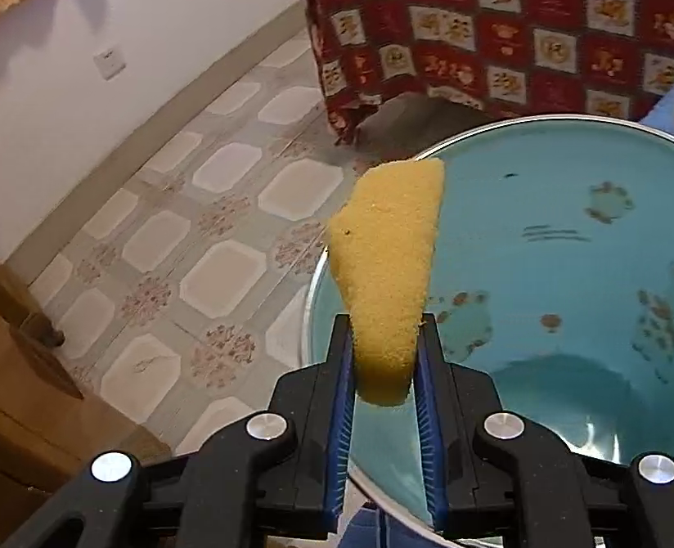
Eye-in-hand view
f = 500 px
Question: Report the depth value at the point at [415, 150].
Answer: 1.18 m

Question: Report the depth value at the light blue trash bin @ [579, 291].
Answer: 0.33 m

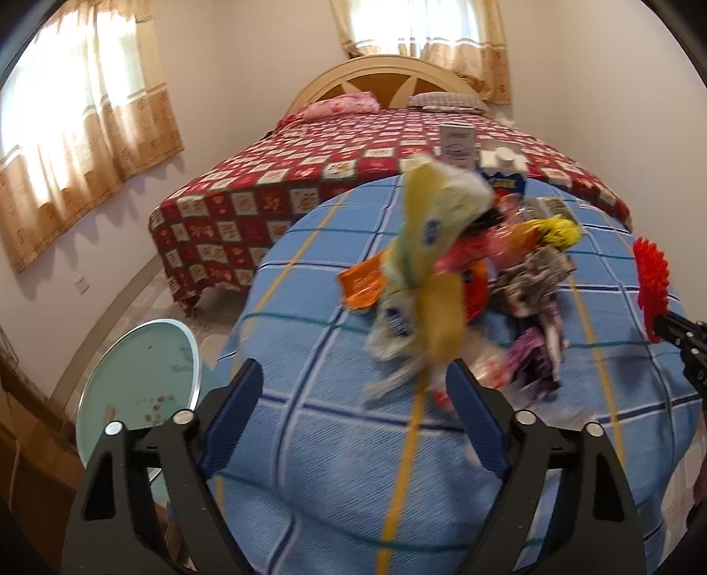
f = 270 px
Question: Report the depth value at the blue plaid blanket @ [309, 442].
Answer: 0.15 m

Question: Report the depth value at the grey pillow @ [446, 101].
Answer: 1.67 m

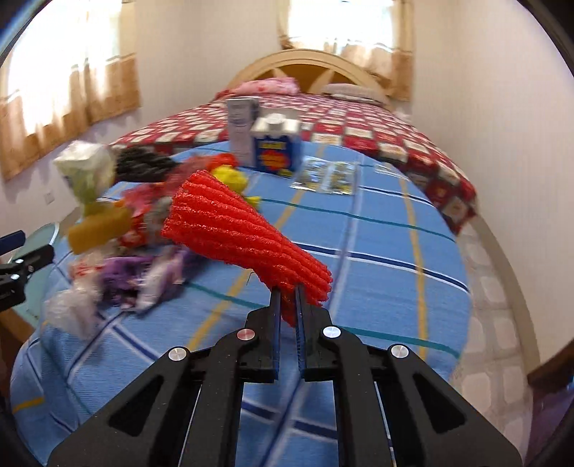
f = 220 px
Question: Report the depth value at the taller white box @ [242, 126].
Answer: 0.35 m

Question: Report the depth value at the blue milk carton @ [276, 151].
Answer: 0.34 m

